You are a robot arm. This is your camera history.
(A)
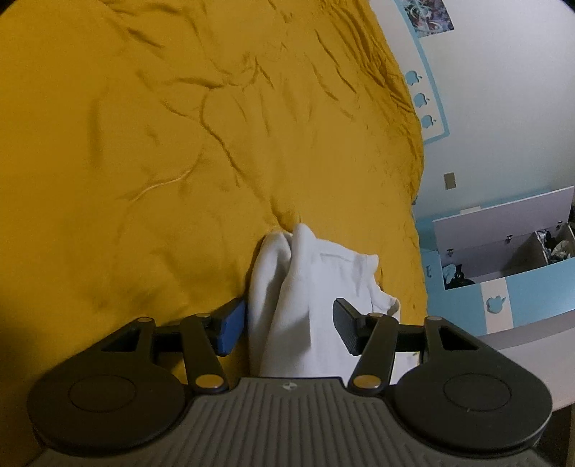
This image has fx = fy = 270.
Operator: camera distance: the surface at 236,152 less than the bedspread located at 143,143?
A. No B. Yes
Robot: A. No
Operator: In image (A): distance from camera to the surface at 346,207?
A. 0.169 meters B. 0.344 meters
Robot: B. 0.344 meters
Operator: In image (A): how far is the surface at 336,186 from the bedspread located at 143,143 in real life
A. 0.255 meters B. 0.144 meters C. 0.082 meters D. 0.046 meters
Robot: A. 0.255 meters
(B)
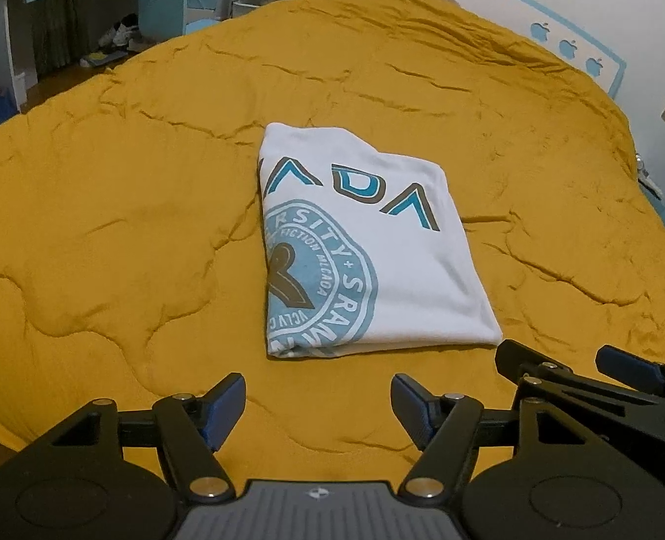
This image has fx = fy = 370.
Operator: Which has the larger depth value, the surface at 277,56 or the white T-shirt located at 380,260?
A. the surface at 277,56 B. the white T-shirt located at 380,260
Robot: A. the surface at 277,56
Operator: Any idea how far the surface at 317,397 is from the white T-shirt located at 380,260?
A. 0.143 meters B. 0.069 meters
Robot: A. 0.143 meters
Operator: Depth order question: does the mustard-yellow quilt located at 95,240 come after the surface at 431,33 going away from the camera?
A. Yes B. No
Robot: B. No
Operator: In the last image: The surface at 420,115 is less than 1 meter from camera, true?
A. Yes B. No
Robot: A. Yes
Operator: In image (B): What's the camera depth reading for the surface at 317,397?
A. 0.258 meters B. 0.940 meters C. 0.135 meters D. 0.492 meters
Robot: A. 0.258 meters
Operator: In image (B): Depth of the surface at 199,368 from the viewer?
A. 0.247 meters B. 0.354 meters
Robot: A. 0.247 meters
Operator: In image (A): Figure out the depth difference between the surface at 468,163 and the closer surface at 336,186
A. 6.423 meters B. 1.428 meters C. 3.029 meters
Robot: B. 1.428 meters
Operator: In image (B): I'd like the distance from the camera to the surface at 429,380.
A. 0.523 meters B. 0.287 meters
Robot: B. 0.287 meters
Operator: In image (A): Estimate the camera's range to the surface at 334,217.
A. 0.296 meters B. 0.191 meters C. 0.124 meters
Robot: A. 0.296 meters
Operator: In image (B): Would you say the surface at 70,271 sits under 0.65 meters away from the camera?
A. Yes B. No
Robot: A. Yes
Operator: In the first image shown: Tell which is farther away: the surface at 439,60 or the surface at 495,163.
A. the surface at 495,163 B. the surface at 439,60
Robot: A. the surface at 495,163
